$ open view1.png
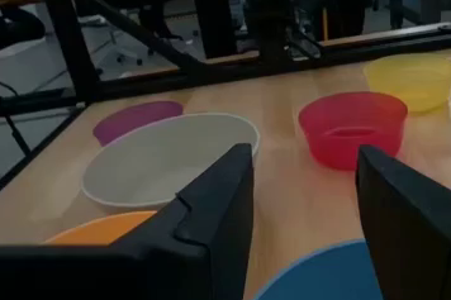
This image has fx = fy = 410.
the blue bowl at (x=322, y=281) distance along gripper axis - 8.6 cm
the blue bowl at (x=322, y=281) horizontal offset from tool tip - Right 2.4 cm
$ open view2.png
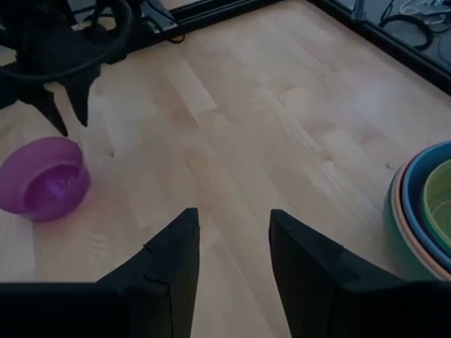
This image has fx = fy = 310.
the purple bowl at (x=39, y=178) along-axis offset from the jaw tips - 30.9 cm
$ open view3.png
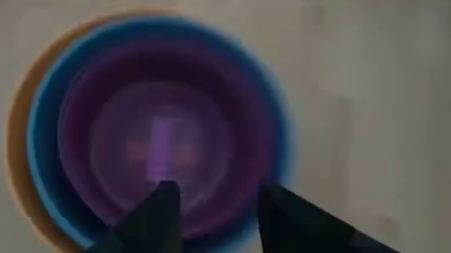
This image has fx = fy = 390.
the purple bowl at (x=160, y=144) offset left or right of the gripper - Left 2.8 cm
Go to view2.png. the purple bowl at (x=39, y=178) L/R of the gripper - Left
